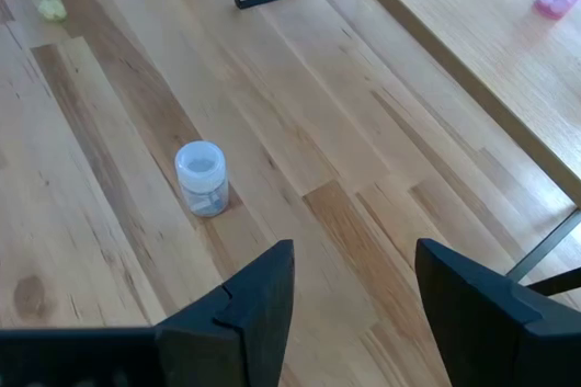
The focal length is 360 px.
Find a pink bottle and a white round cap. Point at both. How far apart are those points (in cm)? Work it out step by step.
Pink bottle: pixel (555, 10), depth ~ 24.3 cm
White round cap: pixel (200, 155), depth ~ 23.9 cm
Gap in the image plane ~ 26.3 cm
Depth gap = 24.3 - 23.9 = 0.4 cm
Distance = sqrt(gap in the image plane**2 + depth gap**2) = sqrt(26.3**2 + 0.4**2) = 26.3 cm
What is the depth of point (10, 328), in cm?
22.1
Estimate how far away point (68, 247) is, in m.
0.249
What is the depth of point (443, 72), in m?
0.416
